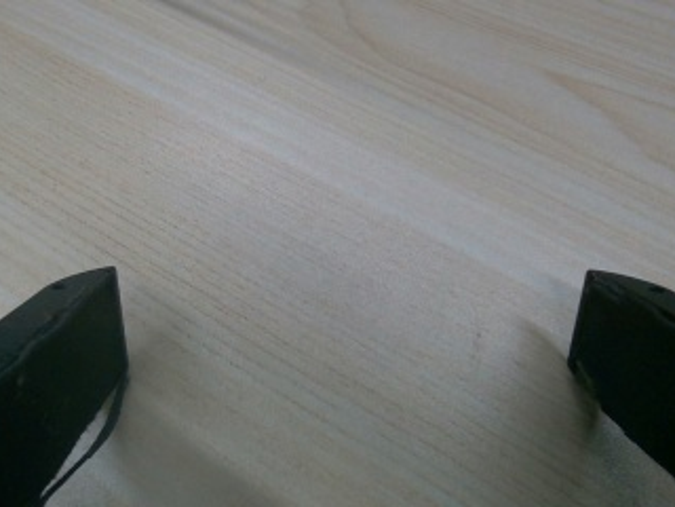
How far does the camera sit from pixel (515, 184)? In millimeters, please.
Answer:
About 123 millimeters.
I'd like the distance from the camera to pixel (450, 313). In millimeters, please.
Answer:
About 106 millimeters.
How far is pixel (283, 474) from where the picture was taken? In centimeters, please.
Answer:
About 9 centimeters.
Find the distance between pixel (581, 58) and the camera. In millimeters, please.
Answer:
About 147 millimeters.
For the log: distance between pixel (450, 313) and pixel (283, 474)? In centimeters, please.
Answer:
About 5 centimeters.
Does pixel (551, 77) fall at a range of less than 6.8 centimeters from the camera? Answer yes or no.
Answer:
No.
